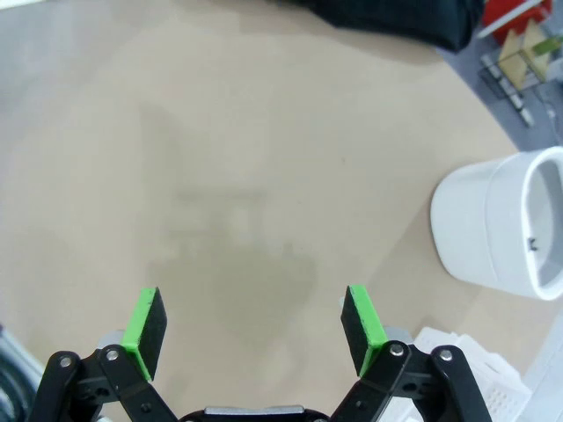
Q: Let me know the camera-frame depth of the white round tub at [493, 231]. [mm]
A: 234
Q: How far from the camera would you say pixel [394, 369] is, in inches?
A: 3.4
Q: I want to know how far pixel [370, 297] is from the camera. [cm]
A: 31.7
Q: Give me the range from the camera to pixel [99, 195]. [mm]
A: 271
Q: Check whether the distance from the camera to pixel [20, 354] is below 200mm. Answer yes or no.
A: no
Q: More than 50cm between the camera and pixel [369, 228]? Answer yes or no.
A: no
